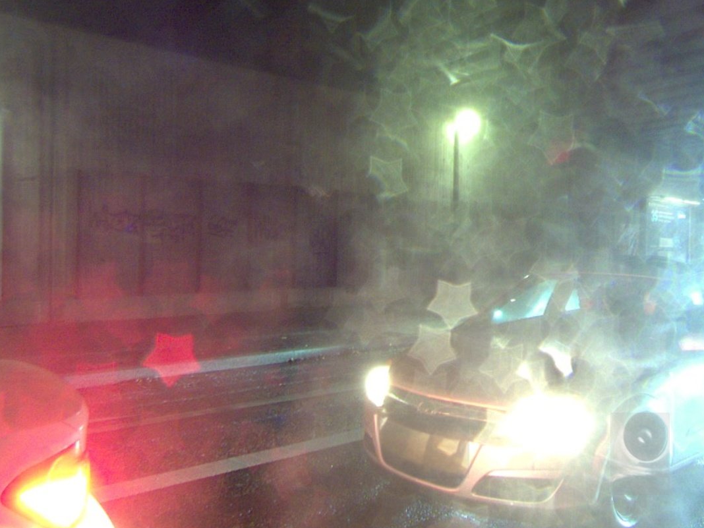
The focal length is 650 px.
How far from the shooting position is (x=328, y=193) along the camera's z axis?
13.9 meters

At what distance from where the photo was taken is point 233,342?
9322mm

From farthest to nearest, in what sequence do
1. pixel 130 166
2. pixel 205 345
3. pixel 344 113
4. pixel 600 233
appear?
pixel 600 233 → pixel 344 113 → pixel 130 166 → pixel 205 345

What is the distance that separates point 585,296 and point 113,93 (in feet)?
28.8

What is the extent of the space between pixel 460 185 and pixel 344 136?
384 centimetres

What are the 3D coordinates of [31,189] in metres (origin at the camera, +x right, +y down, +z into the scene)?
(-4.93, -1.11, 10.27)

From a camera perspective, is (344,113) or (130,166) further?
(344,113)

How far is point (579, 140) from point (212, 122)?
46.5 ft

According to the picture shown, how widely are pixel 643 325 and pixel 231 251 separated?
30.2ft

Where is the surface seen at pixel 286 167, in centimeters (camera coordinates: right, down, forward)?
(-131, -189, 1328)

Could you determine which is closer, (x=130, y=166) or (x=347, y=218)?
(x=130, y=166)

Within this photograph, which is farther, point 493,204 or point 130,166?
point 493,204

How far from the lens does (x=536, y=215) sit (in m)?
18.9

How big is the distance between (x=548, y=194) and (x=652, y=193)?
666cm

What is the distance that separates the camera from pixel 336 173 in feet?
46.2

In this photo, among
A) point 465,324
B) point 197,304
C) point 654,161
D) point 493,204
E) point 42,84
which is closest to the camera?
point 465,324

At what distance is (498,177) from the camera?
1764cm

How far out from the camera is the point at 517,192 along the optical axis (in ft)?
59.8

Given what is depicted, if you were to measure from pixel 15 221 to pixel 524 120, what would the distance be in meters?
14.4

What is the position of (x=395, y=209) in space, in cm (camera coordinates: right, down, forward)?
(103, -122, 1524)

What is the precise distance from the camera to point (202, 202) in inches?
475

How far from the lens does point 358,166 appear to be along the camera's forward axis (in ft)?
47.4

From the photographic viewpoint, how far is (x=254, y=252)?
42.1 feet
